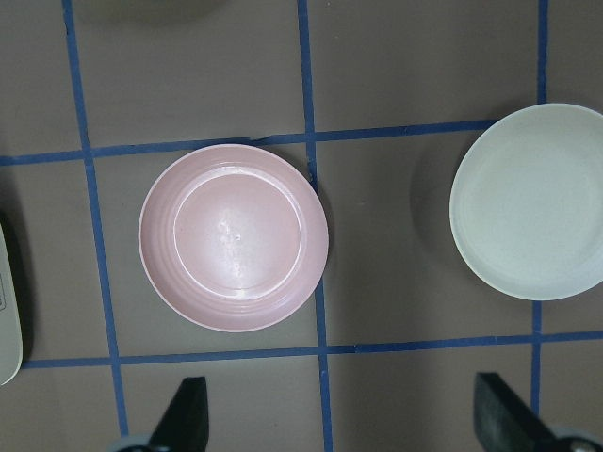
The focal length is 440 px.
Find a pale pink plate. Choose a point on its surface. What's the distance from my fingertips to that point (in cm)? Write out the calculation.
Where the fingertips would meet: pixel (337, 384), depth ~ 16.0 cm
Pale pink plate: pixel (233, 235), depth ~ 48.7 cm
Forward = object depth - fingertip depth = 48.7 - 16.0 = 32.7 cm
Right of the fingertips ~ -9.1 cm
Down from the fingertips ~ -4.8 cm
Distance = sqrt(forward**2 + right**2 + down**2) = sqrt(32.7**2 + (-9.1)**2 + (-4.8)**2) = 34.3 cm
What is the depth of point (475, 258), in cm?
46.9
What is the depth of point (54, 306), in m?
0.506
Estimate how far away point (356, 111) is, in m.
0.464
